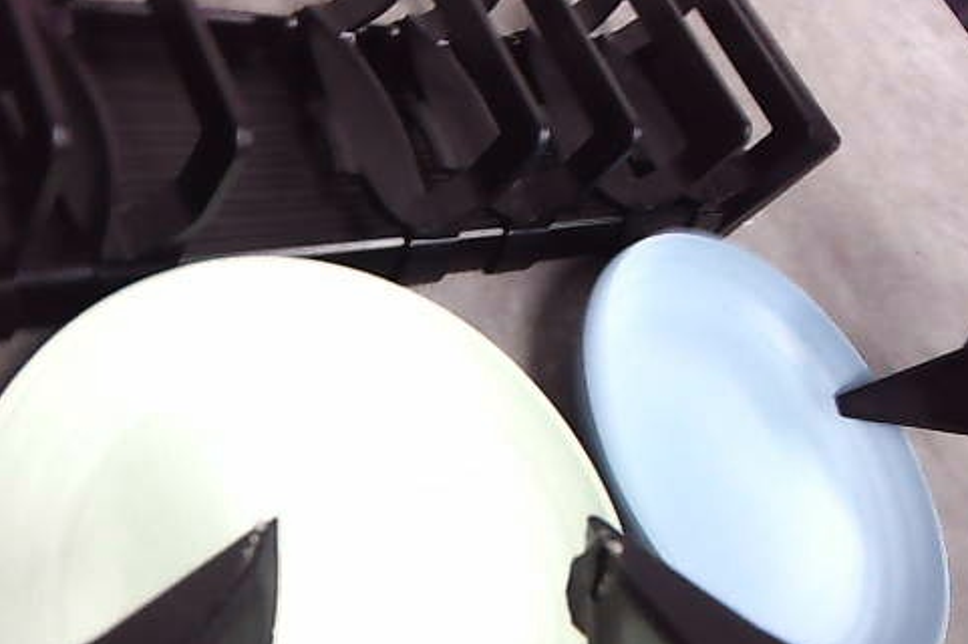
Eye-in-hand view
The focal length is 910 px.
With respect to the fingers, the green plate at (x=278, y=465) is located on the left.
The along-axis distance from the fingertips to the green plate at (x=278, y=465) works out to 13.5 centimeters.
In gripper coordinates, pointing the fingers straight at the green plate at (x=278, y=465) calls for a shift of 4.7 centimeters to the left and 5.4 centimeters down.
